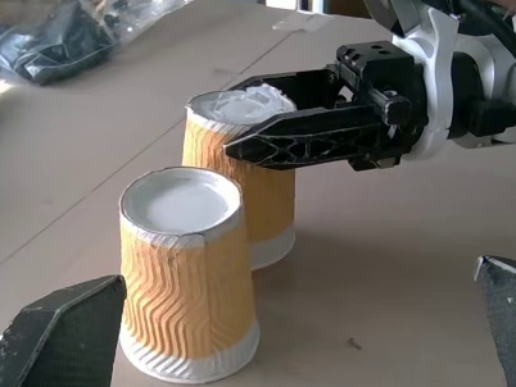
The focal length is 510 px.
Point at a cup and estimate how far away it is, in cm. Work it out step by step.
Position in the image: (188, 326)
Opposite edges: (189, 168), (189, 382)
Span in pixels = 382 - 168 = 214 px
Actual span ~ 10.3 cm
Distance from the camera = focal length * actual span / span in pixels = 510 * 10.3 / 214 = 24.5 cm
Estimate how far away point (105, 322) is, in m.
0.089
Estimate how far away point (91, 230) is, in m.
0.336
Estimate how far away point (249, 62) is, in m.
0.573
